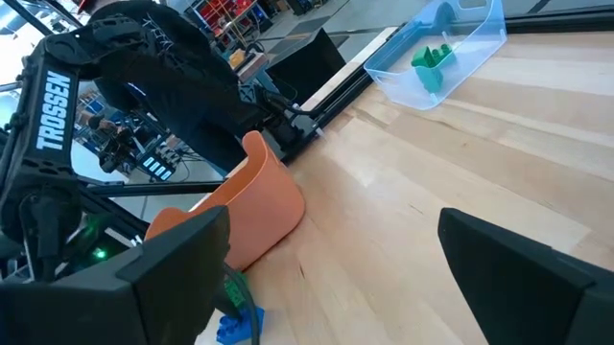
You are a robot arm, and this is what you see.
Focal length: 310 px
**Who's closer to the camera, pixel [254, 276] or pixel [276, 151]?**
pixel [254, 276]

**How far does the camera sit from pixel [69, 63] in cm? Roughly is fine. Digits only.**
32

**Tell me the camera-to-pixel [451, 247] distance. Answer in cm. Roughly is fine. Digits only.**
10

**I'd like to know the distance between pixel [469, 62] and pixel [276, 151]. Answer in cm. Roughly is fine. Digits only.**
39

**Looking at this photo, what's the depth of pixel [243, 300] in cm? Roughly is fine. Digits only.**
42

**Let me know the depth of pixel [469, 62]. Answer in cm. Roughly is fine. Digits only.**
46

